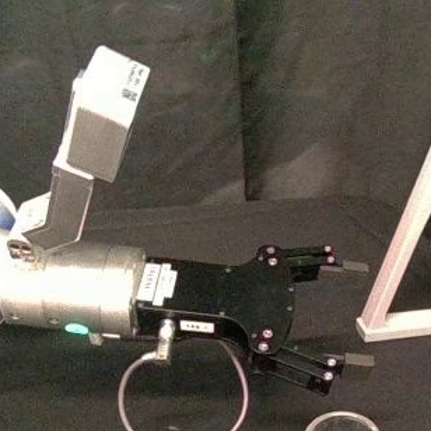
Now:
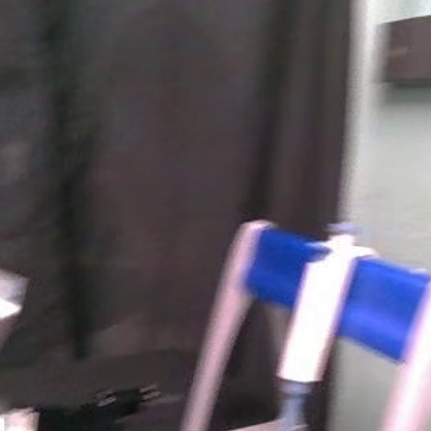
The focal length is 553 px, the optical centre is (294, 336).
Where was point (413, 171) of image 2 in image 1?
out of view
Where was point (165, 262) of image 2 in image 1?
[361, 84]
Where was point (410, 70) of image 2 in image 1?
out of view
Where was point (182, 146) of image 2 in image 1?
out of view
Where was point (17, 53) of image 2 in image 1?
out of view
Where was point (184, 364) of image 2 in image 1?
[371, 217]
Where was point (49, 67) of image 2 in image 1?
out of view
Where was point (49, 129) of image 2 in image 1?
out of view
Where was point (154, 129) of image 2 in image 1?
out of view
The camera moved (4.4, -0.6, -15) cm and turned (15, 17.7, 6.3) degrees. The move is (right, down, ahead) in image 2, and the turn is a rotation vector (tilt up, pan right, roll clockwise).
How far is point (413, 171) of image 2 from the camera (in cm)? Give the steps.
Same point in image 1: out of view, so can't triangulate
Estimated depth ~ 90.6 cm
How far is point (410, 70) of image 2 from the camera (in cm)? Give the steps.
Same point in image 1: out of view, so can't triangulate
Estimated depth ~ 85.6 cm
